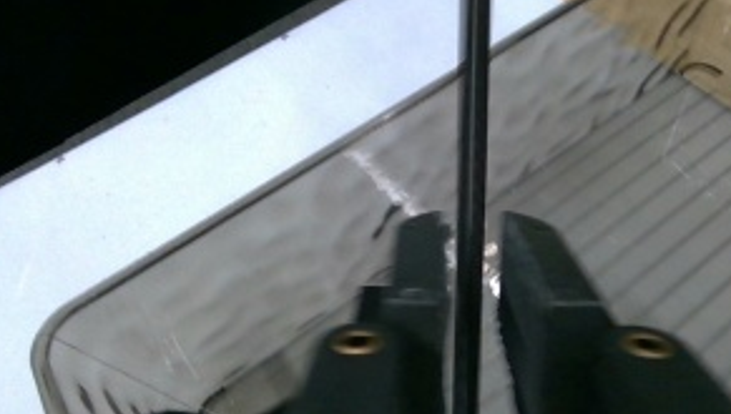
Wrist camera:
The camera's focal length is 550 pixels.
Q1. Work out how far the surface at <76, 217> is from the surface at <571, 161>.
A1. 0.215 meters or so.

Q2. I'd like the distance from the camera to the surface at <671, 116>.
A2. I'd say 0.218 meters.

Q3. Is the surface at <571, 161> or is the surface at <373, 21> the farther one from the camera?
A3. Farther: the surface at <373, 21>

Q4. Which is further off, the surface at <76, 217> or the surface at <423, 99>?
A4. It's the surface at <76, 217>.

